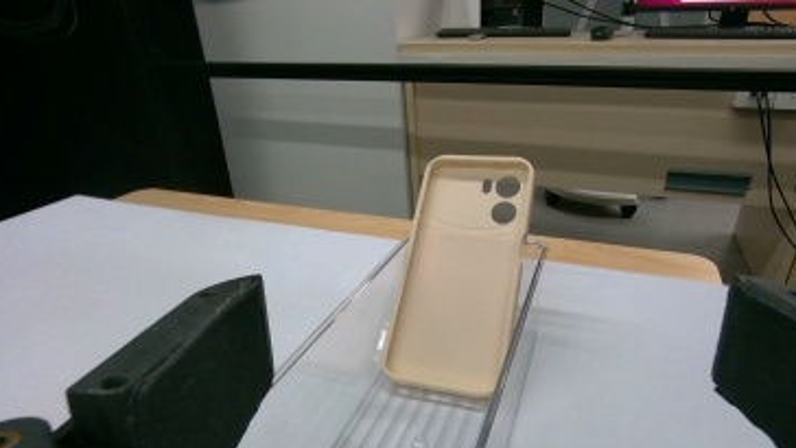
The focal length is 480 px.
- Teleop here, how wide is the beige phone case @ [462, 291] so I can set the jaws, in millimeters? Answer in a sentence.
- The beige phone case @ [462, 291] has a width of 80 mm.
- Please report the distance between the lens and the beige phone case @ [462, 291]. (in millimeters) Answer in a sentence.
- Looking through the camera, the beige phone case @ [462, 291] is about 314 mm away.
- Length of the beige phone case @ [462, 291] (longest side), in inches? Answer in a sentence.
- The length of the beige phone case @ [462, 291] is about 6.6 in.
